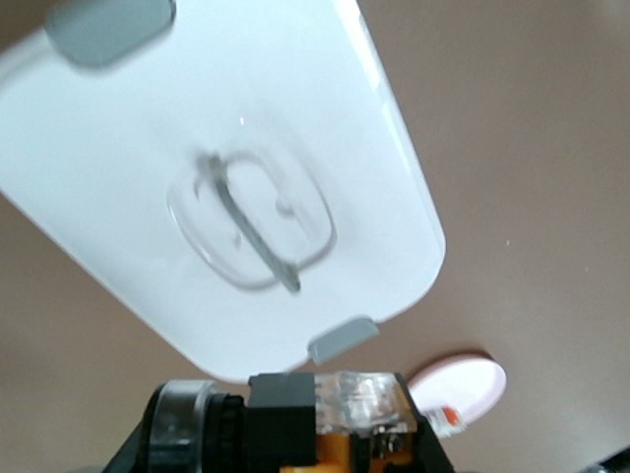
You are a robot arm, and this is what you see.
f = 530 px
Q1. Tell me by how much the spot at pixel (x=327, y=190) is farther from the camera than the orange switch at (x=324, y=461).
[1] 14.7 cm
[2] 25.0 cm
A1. [2] 25.0 cm

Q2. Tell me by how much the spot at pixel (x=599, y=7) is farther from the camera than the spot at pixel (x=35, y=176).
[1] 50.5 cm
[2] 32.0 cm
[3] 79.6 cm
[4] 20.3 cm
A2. [4] 20.3 cm

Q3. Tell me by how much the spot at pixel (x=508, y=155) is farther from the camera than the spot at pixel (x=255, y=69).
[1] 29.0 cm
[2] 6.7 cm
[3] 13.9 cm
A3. [1] 29.0 cm

